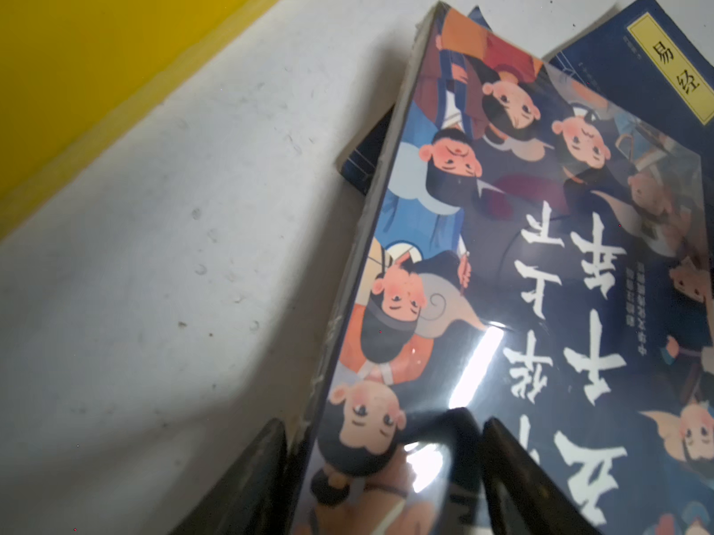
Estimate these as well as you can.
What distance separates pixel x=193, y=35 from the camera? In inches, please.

The depth is 5.2 in.

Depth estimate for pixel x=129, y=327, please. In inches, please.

Pixel x=129, y=327 sits about 4.5 in away.

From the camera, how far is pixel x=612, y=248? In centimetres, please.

Roughly 12.7 cm.

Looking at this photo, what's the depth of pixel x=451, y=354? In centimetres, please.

Estimated at 9.9 cm.

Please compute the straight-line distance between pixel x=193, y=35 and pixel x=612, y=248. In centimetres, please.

Somewhere around 20.2 cm.

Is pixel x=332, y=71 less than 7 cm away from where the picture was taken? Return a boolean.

false

